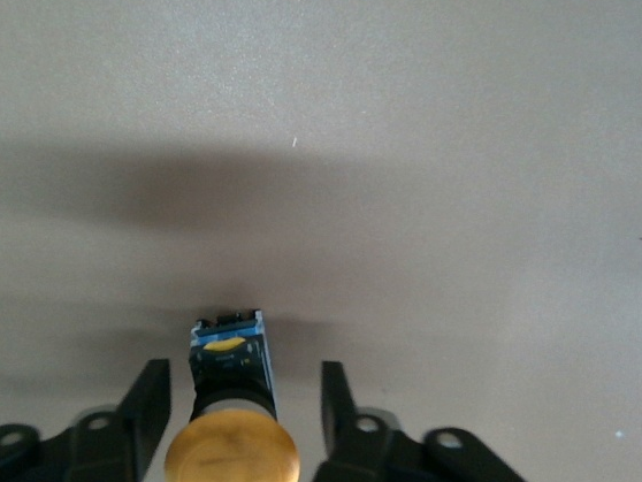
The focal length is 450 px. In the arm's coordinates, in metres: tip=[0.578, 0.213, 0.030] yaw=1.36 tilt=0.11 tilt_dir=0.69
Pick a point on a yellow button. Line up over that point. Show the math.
Yellow button: pixel (234, 453)
Where the gripper would land: (248, 385)
Offset right in the picture ≈ -0.004 m
Offset up in the picture ≈ 0.006 m, after correcting for the viewing angle (in raw pixels, the point is below the landing spot)
Picture right, in the arm's axes = (cos(yaw), sin(yaw)) = (cos(1.36), sin(1.36)) = (0.209, 0.978)
Picture up, in the arm's axes = (-sin(yaw), cos(yaw)) = (-0.978, 0.209)
Move = offset right · picture right + offset up · picture up = -0.004 · (0.209, 0.978) + 0.006 · (-0.978, 0.209) = (-0.007, -0.003) m
New position = tip + move = (0.578, 0.213) + (-0.007, -0.003) = (0.571, 0.210) m
Distance to move = √((-0.007)² + (-0.003)²) = 0.008 m
Lined up already (within 0.02 m)? 0.008 < 0.02, so yes
